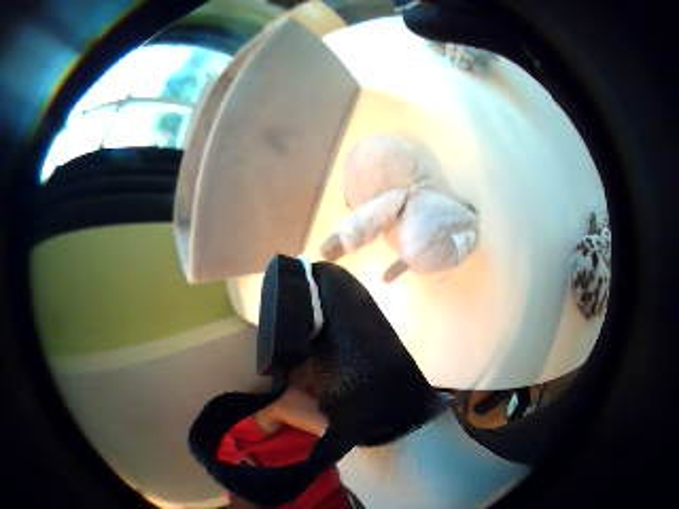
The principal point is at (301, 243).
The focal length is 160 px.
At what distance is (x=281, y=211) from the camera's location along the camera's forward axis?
0.754 feet

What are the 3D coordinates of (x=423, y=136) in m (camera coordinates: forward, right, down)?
(0.155, 0.156, -0.138)

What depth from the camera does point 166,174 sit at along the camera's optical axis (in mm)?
466

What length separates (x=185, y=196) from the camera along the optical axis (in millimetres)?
302

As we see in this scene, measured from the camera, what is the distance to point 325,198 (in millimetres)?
262

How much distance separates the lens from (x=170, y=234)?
0.40 meters

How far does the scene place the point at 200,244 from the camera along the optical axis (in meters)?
0.18

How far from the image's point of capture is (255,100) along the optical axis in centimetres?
14.3

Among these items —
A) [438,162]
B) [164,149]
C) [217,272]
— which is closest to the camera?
[438,162]

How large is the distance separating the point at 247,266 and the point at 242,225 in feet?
0.21

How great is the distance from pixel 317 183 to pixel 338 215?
0.06 m

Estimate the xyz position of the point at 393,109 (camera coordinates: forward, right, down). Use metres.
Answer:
(0.178, 0.136, -0.200)

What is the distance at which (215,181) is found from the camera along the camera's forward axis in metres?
0.16

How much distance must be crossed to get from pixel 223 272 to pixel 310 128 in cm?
23.6

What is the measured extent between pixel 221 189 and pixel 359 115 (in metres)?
0.24

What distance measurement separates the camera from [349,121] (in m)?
0.23

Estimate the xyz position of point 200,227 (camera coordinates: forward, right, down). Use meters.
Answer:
(0.175, -0.119, -0.018)

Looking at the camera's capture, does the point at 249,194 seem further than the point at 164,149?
No

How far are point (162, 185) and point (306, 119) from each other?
566 millimetres

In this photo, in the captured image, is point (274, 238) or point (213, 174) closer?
point (213, 174)

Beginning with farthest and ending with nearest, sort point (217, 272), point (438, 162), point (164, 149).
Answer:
point (164, 149)
point (217, 272)
point (438, 162)

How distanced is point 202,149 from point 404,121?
37.0cm
